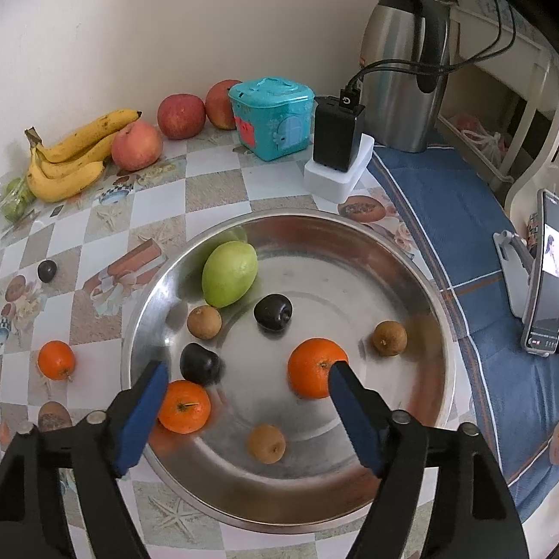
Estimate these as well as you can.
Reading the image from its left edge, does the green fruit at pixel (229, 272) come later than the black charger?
no
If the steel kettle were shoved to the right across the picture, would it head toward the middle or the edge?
the edge
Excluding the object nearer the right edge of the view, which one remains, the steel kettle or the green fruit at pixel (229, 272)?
the green fruit
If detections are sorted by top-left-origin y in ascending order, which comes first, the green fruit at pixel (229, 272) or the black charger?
the black charger
